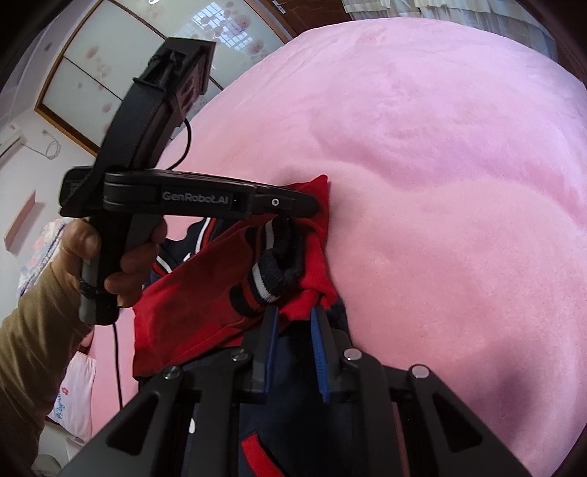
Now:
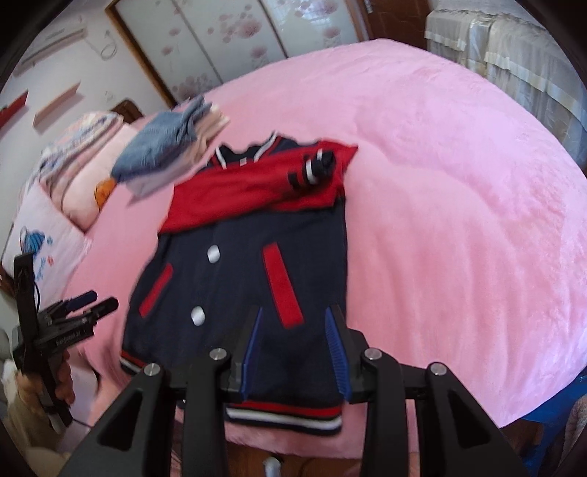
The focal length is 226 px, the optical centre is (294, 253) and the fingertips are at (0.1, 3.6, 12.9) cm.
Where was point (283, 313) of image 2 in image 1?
out of view
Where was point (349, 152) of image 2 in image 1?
[320, 193]
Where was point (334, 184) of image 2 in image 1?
[314, 283]
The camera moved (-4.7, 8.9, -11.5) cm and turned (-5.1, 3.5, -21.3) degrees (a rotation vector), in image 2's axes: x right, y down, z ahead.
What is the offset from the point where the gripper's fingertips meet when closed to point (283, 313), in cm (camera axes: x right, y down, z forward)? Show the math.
In image 1: out of view, so can't triangulate
Estimated depth ≈ 18.5 cm
Right of the camera ≈ -1.0 cm
Down from the camera ≈ 5.1 cm
From the fingertips = (right, down, depth) - fingertips = (-1.0, 5.1, 18.5) - (0.1, 3.6, 12.9) = (-1.1, 1.5, 5.6) cm
Between the fingers? no
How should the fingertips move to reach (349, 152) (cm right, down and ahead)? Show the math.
In image 1: (320, 193)
Lens distortion: too large to triangulate
Estimated depth ≈ 28.8 cm
Right of the camera ≈ 7.7 cm
Down from the camera ≈ -14.1 cm
From the fingertips = (right, down, depth) - fingertips = (7.7, -14.1, 28.8) - (0.1, 3.6, 12.9) = (7.6, -17.7, 15.9) cm
Between the fingers? no
